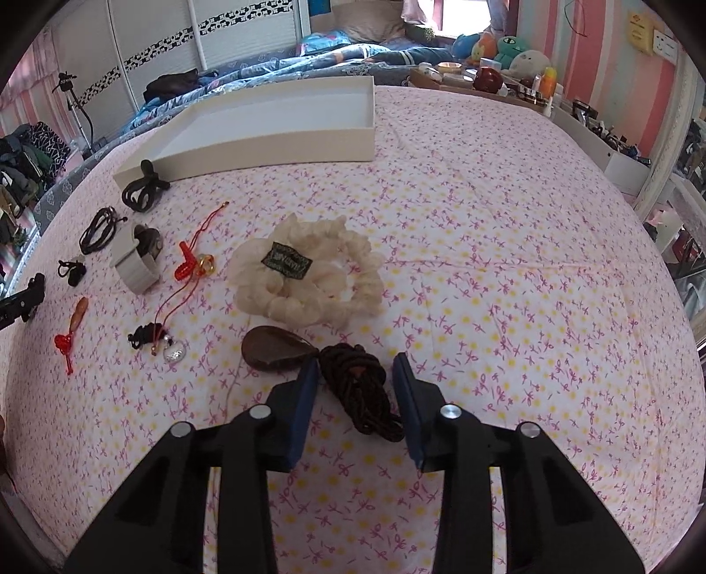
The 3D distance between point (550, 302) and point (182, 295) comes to 238 millimetres.
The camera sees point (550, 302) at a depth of 140 millimetres.
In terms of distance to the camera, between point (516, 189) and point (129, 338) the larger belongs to point (516, 189).
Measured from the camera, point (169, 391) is 118 millimetres away.
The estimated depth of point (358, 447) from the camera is 103 millimetres.
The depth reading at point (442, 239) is 170 millimetres.
